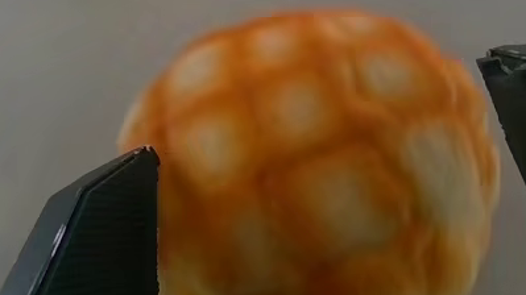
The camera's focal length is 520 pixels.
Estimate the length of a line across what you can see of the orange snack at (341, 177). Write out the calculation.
Real span ≈ 6.8 cm
Endpoints: (160, 216), (494, 146)
Span in pixels = √((494 - 160)² + (216 - 146)²) = 341 px
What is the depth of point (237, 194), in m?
0.092
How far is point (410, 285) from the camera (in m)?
0.089
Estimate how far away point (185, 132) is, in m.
0.101
